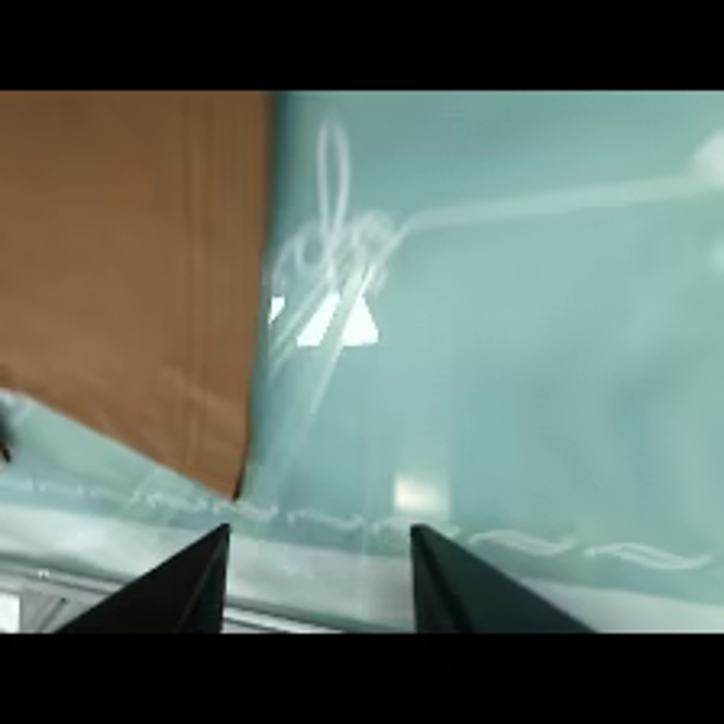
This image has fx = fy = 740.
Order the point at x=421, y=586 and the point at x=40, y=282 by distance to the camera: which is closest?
point at x=421, y=586

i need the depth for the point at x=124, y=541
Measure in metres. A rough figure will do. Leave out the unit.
0.41

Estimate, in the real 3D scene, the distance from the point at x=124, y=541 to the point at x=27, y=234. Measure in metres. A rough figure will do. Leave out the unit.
0.21

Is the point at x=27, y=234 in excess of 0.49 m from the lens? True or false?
false

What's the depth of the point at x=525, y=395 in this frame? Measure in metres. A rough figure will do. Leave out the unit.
0.22

